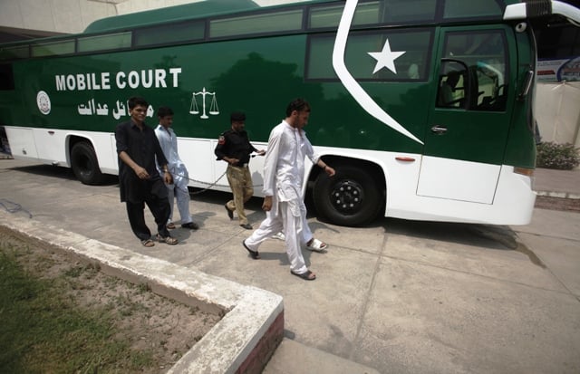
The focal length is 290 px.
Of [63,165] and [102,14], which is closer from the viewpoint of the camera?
[63,165]

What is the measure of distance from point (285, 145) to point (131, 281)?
68.4 inches

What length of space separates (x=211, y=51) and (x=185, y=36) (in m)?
0.57

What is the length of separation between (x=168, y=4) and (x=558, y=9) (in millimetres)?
14987

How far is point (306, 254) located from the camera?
3.49 metres

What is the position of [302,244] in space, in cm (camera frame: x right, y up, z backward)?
(16, -74, -375)

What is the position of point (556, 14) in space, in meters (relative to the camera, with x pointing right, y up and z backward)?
(2.73, 1.77, -3.01)

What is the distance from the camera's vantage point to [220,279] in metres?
2.21

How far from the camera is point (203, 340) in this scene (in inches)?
62.6

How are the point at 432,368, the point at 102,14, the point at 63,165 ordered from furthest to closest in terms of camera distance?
the point at 102,14 → the point at 63,165 → the point at 432,368

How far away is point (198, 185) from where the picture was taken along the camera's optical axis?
5.21 meters

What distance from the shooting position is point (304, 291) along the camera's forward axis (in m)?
2.74

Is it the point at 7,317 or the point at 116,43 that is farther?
the point at 116,43

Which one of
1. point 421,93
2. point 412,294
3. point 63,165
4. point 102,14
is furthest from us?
point 102,14

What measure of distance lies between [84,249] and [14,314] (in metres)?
0.70

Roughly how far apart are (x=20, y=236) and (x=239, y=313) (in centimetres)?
283

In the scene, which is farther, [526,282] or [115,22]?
[115,22]

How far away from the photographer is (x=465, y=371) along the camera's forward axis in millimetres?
1908

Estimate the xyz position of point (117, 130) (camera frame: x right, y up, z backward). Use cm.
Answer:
(-183, 59, -311)

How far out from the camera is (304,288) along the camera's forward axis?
2783 millimetres

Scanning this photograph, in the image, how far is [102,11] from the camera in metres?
15.7

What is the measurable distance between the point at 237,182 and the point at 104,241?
6.03ft

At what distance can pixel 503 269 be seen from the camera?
3.25 metres
